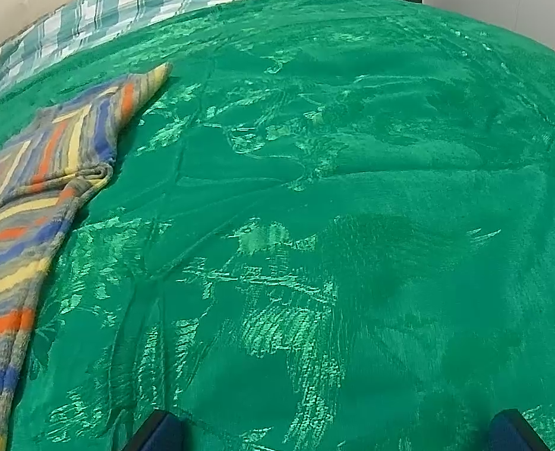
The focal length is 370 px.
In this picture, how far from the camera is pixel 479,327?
I'd estimate 111mm.
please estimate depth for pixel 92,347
Roughly 129mm.
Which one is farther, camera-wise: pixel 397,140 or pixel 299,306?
Probably pixel 397,140.
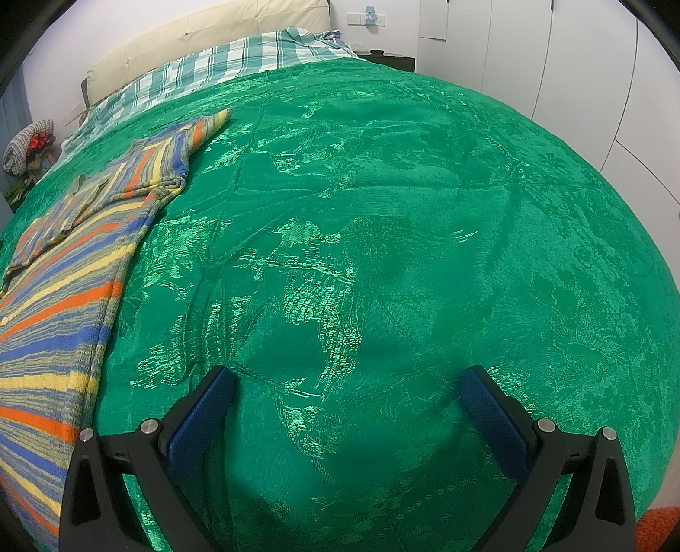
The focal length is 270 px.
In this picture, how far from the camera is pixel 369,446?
I'd estimate 82mm.
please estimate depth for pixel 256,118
Roughly 282mm.
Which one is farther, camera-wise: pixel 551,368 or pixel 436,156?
Probably pixel 436,156.
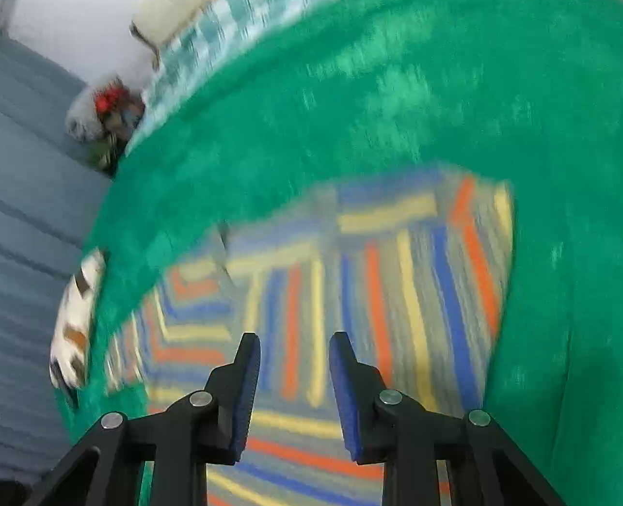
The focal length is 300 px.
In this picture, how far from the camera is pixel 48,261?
I'd estimate 1396mm.
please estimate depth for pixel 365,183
Roughly 251mm.
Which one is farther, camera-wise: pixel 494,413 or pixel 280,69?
Probably pixel 280,69.
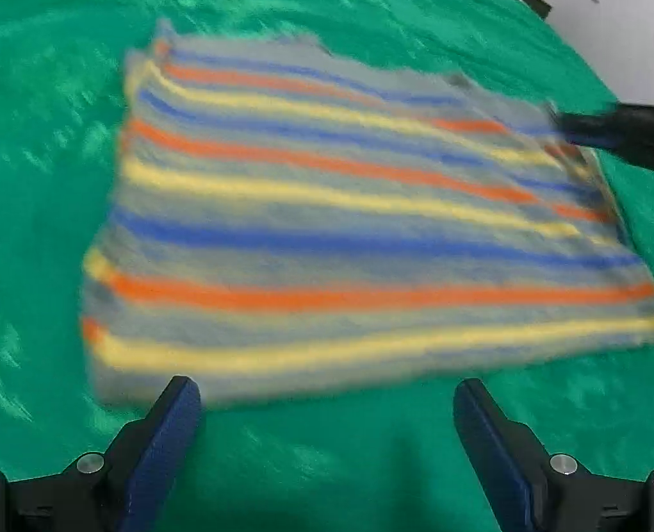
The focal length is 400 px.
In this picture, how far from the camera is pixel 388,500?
I'd estimate 143mm.
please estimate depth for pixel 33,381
Roughly 122mm.
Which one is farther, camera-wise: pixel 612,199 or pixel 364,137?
Probably pixel 612,199.
